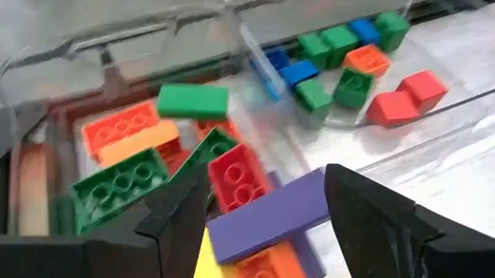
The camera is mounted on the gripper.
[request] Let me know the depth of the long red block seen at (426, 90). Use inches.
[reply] about 11.2 inches
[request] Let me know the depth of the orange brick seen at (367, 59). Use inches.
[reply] about 12.6 inches
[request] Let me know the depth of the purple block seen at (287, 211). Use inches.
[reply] about 6.4 inches
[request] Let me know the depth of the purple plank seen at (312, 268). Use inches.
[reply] about 7.3 inches
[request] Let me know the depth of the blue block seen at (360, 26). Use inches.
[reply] about 13.3 inches
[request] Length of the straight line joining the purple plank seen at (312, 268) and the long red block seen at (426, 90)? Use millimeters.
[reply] about 204 millimeters
